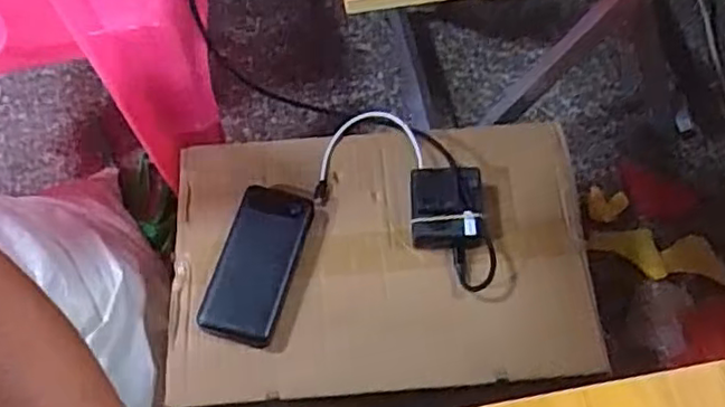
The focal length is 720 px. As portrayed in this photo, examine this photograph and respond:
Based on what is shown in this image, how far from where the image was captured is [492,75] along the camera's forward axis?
106.6 centimetres

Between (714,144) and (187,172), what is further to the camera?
(714,144)

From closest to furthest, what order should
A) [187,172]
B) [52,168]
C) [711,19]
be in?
1. [187,172]
2. [52,168]
3. [711,19]

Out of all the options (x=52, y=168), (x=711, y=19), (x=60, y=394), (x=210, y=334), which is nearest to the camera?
(x=60, y=394)

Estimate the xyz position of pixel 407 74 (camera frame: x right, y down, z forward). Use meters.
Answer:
(0.068, -0.194, 1.089)

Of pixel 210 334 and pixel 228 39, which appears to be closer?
pixel 210 334

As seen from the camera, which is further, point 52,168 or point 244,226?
point 52,168

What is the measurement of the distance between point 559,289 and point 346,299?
210 millimetres

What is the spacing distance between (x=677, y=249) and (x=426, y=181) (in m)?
0.395

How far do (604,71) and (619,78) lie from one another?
0.080ft

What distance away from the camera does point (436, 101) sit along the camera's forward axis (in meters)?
1.079

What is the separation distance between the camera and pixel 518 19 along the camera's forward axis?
44.24 inches

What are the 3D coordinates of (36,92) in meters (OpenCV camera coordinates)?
(-0.473, -0.162, 1.052)

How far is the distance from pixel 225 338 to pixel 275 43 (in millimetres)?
542

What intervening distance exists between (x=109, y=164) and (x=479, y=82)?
1.769 feet

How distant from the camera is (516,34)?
114.0cm

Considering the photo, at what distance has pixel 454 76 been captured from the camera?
3.526ft

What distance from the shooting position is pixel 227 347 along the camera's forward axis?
69.6 cm

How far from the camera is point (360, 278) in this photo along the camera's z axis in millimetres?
734

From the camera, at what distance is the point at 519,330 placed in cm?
69.9

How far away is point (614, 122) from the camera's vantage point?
3.410 feet

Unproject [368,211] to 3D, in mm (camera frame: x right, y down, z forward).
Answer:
(6, 9, 760)

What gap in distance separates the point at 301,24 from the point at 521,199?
53.9 cm
